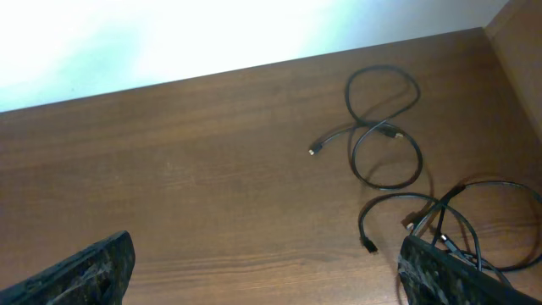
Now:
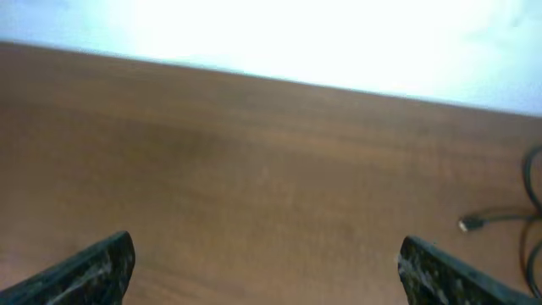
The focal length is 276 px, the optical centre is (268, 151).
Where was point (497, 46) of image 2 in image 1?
[292, 15]
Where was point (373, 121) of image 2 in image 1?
[238, 94]
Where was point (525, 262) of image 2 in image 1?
[351, 160]
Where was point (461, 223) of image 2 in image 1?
[310, 150]
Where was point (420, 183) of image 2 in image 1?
[280, 131]
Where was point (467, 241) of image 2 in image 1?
[316, 160]
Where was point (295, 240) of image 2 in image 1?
[204, 205]
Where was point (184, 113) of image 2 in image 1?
[89, 141]
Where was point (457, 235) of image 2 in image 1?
[309, 158]
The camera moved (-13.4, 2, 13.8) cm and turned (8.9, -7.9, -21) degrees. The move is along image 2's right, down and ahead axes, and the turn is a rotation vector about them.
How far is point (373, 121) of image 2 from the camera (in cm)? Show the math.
Same point in image 1: (238, 94)
Lens distortion: small
Without the rotation = (238, 94) rotated by (-8.9, 7.9, 21) degrees = (290, 137)
Disparity in x = 290 − 373 = -83 px
Pixels from centre = 290 − 268 = 22 px
Depth = (focal length × move right − pixels from centre × move ahead) ÷ disparity = (276 × (-13.4) − 22 × 13.8) ÷ (-83) = (-3698.4 − 303.6) ÷ (-83) = -4002 ÷ (-83) = 48.2 cm
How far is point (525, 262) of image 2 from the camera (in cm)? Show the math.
Same point in image 1: (351, 160)
Lens distortion: small
Without the rotation = (351, 160) rotated by (-8.9, 7.9, 21) degrees = (379, 243)
Disparity in x = 379 − 525 = -146 px
Pixels from centre = 379 − 268 = 111 px
Depth = (focal length × move right − pixels from centre × move ahead) ÷ disparity = (276 × (-13.4) − 111 × 13.8) ÷ (-146) = (-3698.4 − 1531.8) ÷ (-146) = -5230.2 ÷ (-146) = 35.8 cm
